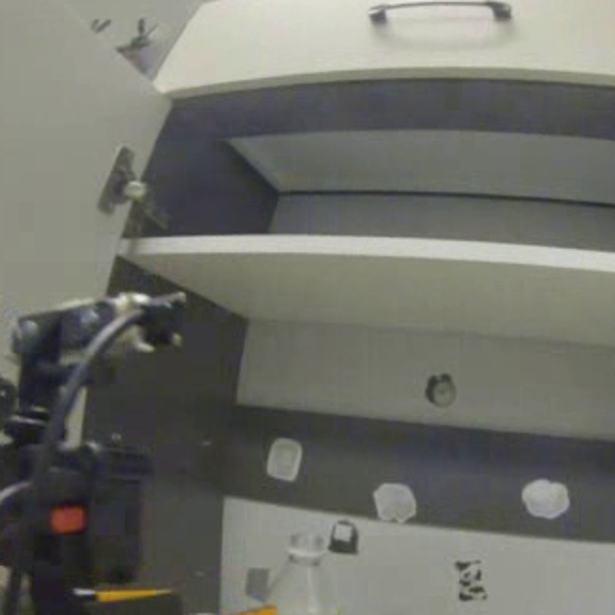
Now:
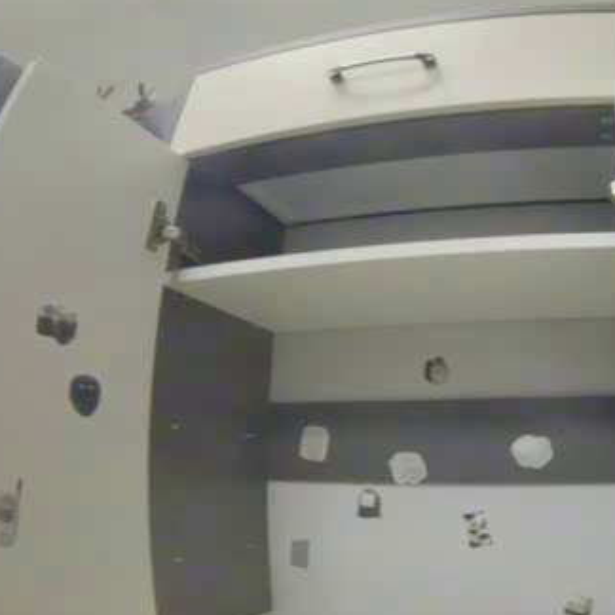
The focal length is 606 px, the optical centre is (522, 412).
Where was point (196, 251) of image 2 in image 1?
[164, 216]
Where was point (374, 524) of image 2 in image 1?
[348, 561]
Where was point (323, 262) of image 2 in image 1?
[328, 251]
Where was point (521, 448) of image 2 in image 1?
[532, 494]
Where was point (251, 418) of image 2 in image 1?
[212, 420]
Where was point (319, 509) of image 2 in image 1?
[284, 537]
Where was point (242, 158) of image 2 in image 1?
[240, 105]
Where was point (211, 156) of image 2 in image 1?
[202, 98]
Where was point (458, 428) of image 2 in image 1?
[458, 461]
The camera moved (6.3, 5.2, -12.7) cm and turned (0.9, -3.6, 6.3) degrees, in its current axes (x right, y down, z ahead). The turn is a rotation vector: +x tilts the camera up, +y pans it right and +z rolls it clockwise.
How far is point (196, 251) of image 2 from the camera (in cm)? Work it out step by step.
Match in image 1: (164, 216)
Lens distortion: too large to triangulate
Estimated depth: about 59.5 cm
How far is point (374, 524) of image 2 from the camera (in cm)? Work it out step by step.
Match in image 1: (348, 561)
Lens distortion: too large to triangulate
Estimated depth: about 79.0 cm
